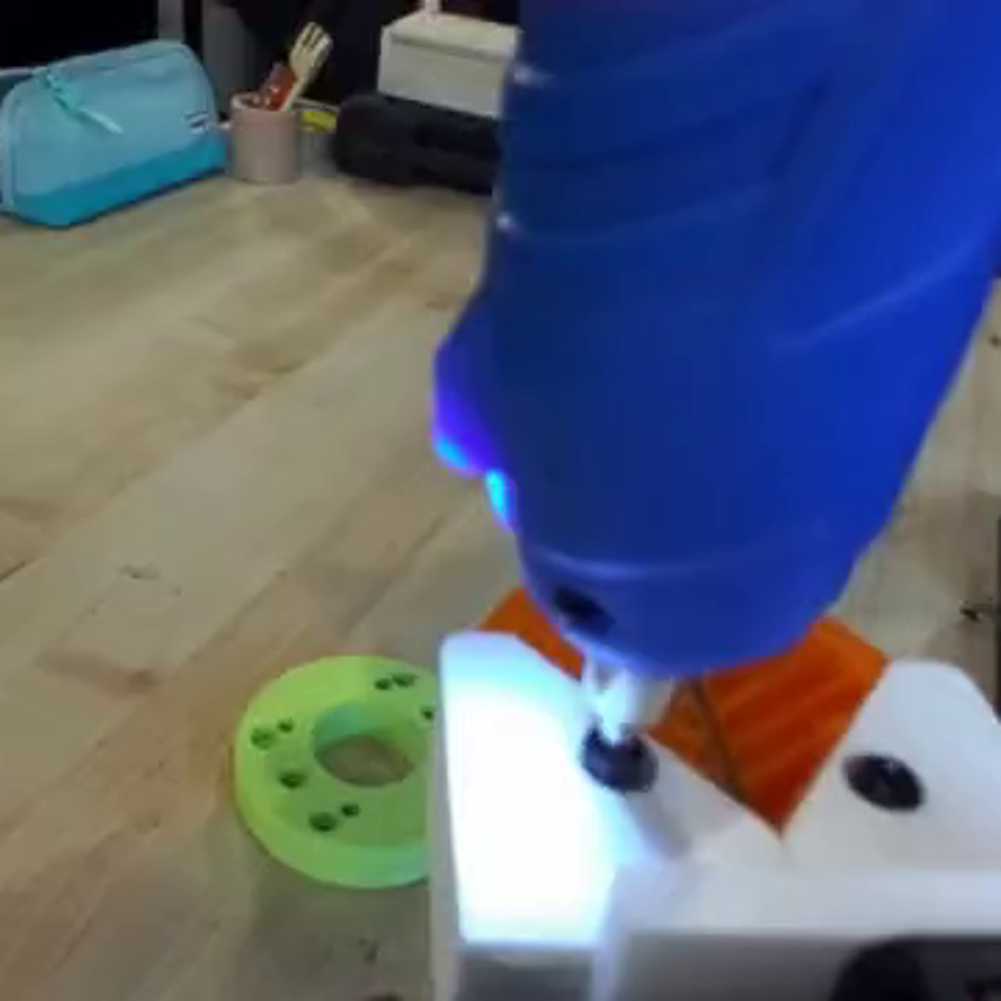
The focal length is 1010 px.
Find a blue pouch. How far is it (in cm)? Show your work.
Position in the image: (84, 132)
Edge pixels: (80, 58), (119, 205)
Size in pixels = sqrt((119 - 80)^2 + (205 - 58)^2) = 152 px
Actual size ≈ 10.8 cm
Distance = focal length * actual size / size in pixels = 1010 * 10.8 / 152 = 71.8 cm
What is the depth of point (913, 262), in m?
0.096
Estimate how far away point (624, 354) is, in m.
0.106
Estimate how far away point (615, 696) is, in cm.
12.5
